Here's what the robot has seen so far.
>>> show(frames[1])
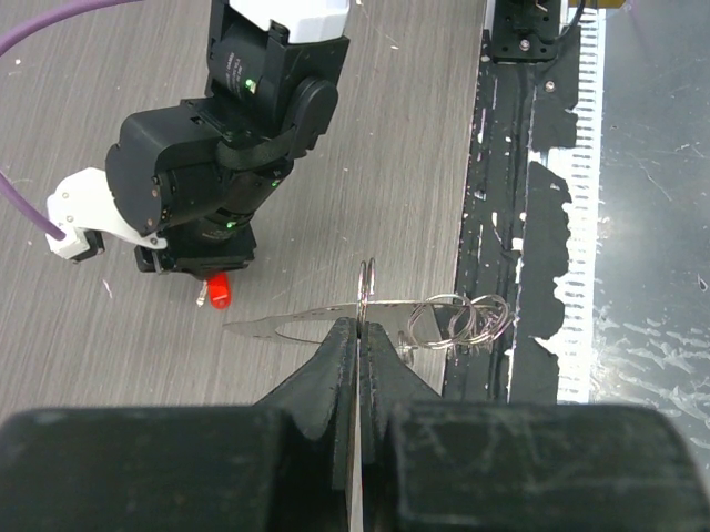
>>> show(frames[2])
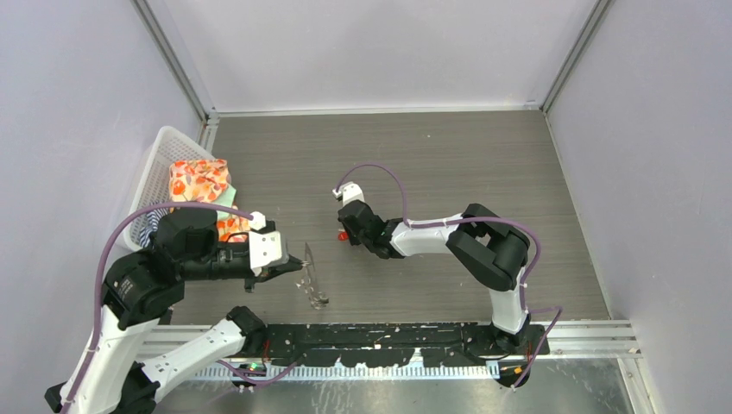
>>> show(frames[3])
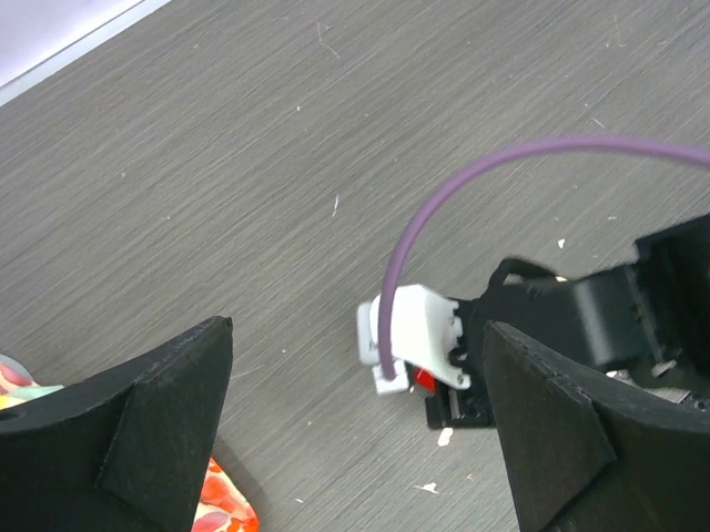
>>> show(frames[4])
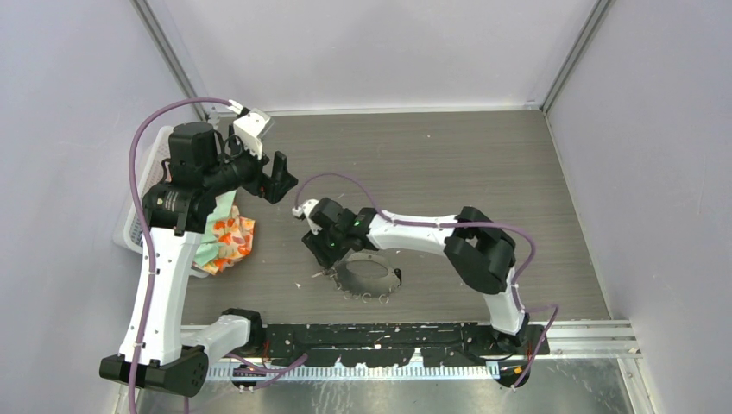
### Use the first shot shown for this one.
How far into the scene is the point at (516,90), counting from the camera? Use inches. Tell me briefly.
The depth of the point at (516,90) is 20.0 in.

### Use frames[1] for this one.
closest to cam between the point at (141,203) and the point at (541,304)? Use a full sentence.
Checking the point at (141,203) against the point at (541,304), the one with less depth is the point at (141,203).

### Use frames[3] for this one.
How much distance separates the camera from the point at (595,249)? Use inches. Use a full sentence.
Looking through the camera, the point at (595,249) is about 19.6 in away.

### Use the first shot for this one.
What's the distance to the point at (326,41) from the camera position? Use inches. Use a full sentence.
The camera is separated from the point at (326,41) by 11.4 in.

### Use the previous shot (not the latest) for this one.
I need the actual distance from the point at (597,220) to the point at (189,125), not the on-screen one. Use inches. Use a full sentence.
distance from the point at (597,220) to the point at (189,125) is roughly 18.0 in

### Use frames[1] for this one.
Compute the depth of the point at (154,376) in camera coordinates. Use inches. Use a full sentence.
The distance from the camera to the point at (154,376) is 19.6 in.

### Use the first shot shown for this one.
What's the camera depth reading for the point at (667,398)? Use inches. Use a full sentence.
The camera sees the point at (667,398) at a depth of 16.2 in.

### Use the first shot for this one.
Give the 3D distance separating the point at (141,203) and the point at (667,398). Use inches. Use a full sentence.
Taking depth into account, the point at (141,203) and the point at (667,398) are 17.6 in apart.

